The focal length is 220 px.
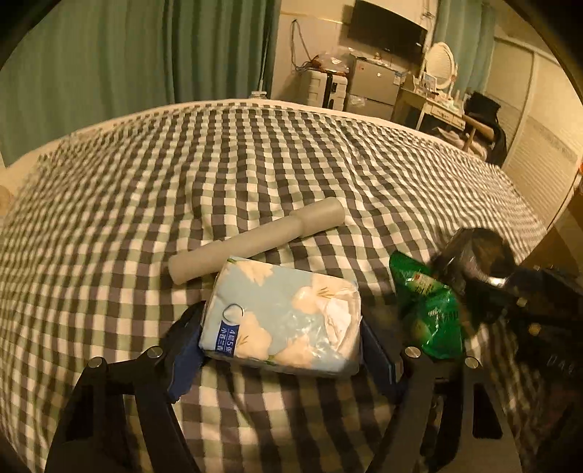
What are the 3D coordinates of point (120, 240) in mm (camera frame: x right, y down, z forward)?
(-121, -7, 136)

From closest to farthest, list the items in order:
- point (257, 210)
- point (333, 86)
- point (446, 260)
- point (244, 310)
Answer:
point (244, 310)
point (446, 260)
point (257, 210)
point (333, 86)

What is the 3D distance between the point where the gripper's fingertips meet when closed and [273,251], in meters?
0.037

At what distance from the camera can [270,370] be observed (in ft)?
0.319

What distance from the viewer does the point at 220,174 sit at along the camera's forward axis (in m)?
0.191

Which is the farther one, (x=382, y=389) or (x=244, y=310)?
(x=244, y=310)

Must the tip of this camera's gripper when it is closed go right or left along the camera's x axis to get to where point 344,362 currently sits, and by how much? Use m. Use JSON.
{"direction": "right", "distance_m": 0.027}

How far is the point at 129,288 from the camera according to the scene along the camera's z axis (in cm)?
11.5

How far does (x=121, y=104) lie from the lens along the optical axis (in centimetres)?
81.1

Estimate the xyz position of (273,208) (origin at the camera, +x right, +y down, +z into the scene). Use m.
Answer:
(-0.007, -0.032, 0.172)

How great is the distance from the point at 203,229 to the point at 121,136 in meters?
0.252

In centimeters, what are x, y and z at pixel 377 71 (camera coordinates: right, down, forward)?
(66.7, -125.2, 109.5)

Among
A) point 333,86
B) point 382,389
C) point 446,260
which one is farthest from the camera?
point 333,86

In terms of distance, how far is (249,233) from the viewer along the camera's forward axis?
138mm

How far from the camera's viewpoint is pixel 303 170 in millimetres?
206

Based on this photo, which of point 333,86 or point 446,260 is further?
point 333,86

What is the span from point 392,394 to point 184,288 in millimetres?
118

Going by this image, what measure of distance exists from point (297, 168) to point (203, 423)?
21.2 centimetres

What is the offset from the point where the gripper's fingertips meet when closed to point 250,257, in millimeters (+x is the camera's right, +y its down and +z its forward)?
(-20, -30, 10)

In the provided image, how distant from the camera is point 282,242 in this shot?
0.144 meters

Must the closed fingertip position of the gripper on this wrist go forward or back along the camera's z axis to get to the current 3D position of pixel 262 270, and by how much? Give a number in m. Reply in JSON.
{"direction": "back", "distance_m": 0.023}

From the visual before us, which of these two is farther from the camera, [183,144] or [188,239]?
[183,144]

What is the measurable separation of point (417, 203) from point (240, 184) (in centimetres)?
16.9

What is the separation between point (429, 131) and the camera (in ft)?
4.272

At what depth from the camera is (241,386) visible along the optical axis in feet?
0.298

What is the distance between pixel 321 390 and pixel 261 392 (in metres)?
0.029

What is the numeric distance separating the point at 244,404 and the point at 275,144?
241 millimetres
